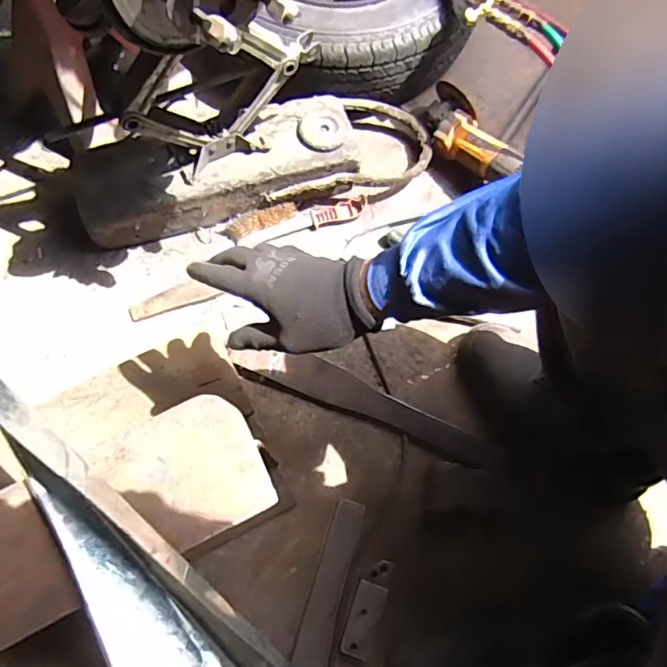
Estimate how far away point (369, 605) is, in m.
0.636
